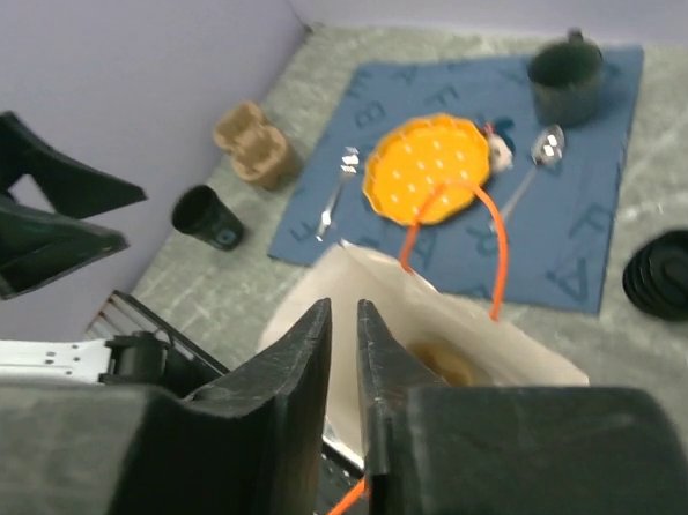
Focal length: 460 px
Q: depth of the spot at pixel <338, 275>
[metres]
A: approx. 0.391 m
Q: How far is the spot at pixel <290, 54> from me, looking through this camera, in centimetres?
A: approx. 105.1 cm
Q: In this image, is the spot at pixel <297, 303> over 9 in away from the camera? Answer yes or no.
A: yes
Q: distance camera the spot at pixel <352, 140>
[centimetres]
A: approx. 80.1 cm
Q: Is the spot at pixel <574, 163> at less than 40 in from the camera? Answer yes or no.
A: yes
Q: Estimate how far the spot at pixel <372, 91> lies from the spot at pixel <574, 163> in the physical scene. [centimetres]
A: approx. 39.0 cm
